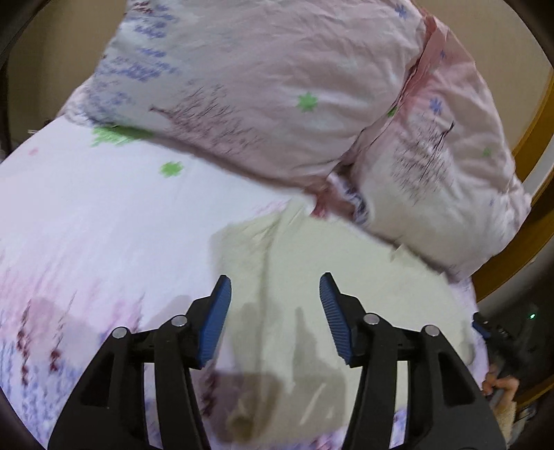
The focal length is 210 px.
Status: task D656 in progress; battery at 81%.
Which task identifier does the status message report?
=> D656
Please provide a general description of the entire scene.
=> A cream-coloured piece of fabric, apparently a garment, lies on a white surface covered with a purple floral print. Plump items in a matching print rest behind it, and the black jaws of a gripper extend into view from the bottom.
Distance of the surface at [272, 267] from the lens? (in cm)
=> 19.2 cm.
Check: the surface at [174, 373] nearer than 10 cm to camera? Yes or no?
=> Yes.
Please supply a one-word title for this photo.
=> Bedroom
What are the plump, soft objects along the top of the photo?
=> Pillows
